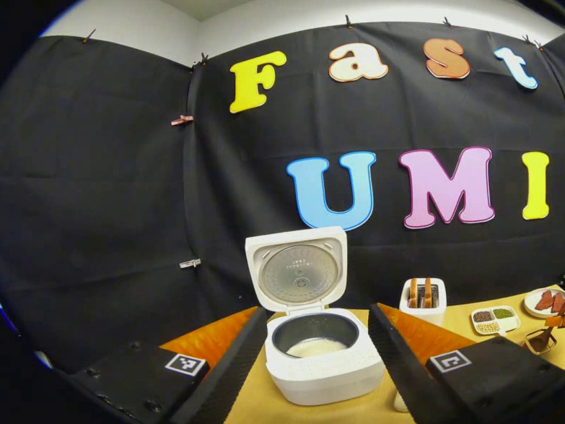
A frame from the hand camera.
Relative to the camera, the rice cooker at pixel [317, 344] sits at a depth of 21.0 in.
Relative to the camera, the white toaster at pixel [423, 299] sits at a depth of 18.7 in.
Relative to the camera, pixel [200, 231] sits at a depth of 40.2 in.
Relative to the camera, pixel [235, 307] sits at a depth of 41.0 in.
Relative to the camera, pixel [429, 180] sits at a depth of 25.5 in.
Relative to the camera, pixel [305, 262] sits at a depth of 21.2 in.
